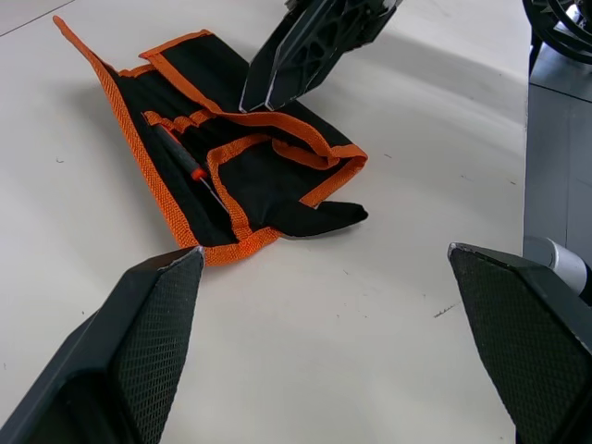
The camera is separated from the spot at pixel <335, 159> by 0.227 m.
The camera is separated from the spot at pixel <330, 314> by 0.187 m.
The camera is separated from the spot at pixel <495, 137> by 0.303 m.
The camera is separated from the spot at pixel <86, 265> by 0.179 m.
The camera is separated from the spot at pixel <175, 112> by 0.236 m.
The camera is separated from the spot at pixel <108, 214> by 0.196 m.
